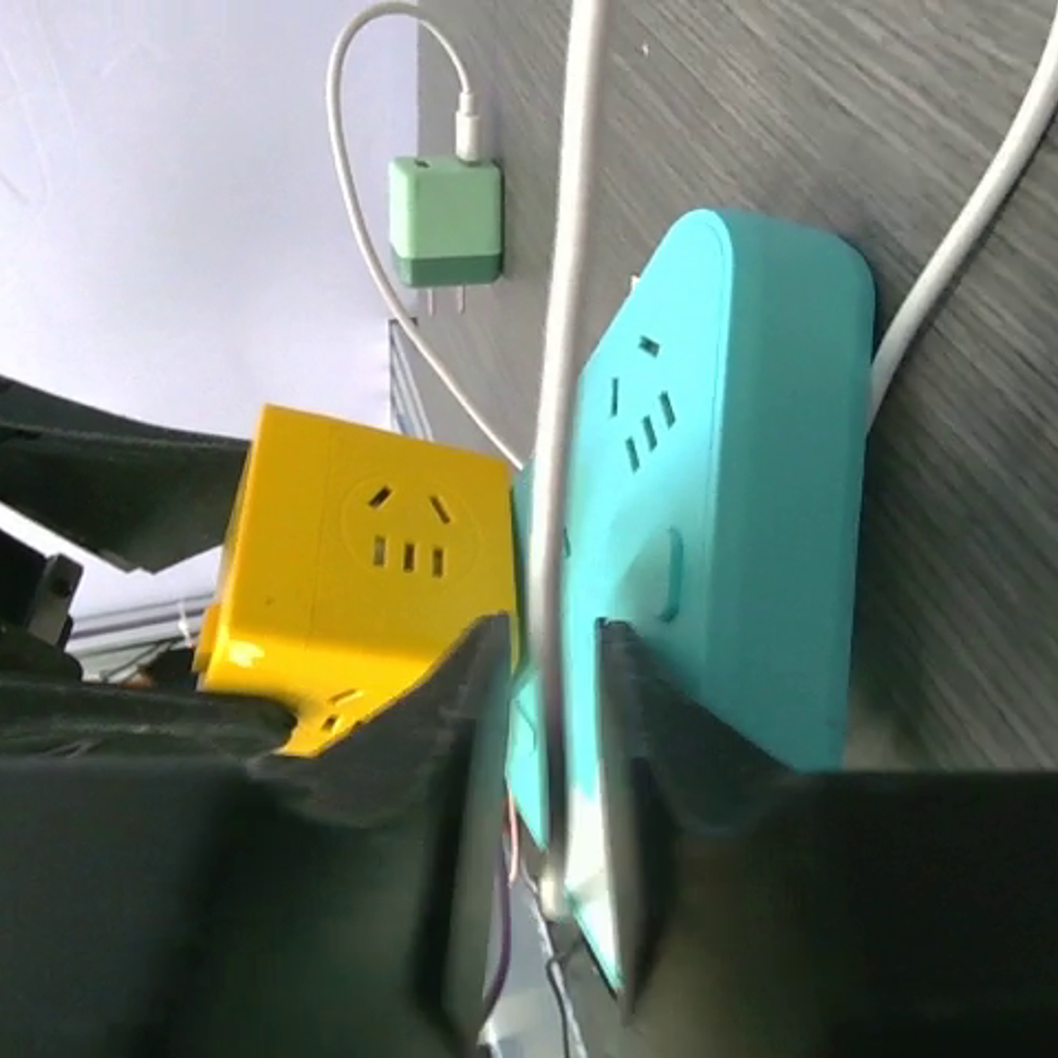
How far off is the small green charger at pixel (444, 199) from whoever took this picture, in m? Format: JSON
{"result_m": 0.322}
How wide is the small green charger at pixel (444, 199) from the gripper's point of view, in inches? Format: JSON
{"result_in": 1.7}
